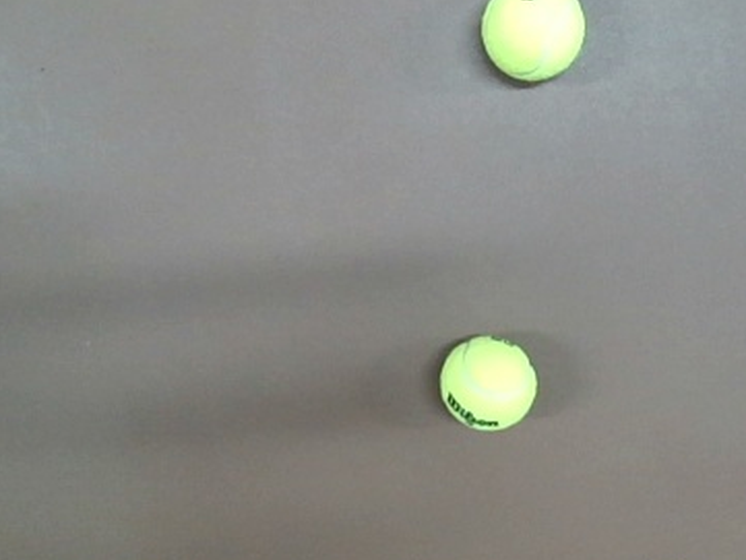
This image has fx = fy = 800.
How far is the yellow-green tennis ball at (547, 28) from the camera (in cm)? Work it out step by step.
Real size ≈ 6.7 cm
Opposite edges: (482, 28), (583, 28)
Size in the image = 583 − 482 = 101 px
Distance = focal length × real size ÷ size in the image = 800 × 6.7 ÷ 101 = 53.1 cm
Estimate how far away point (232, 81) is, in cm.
57.5
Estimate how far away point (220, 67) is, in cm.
57.3
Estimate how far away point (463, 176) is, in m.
0.585
